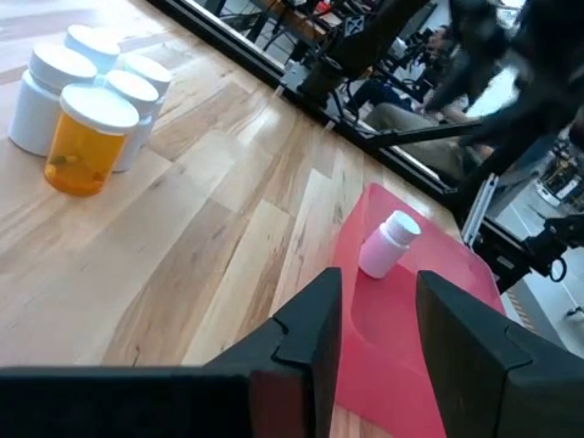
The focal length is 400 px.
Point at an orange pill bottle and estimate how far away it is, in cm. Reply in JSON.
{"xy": [97, 116], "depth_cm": 25.1}
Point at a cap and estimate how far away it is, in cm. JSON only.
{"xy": [124, 83], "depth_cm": 29.1}
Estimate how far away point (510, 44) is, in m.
0.326
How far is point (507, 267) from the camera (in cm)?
92.5
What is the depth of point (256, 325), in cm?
29.6
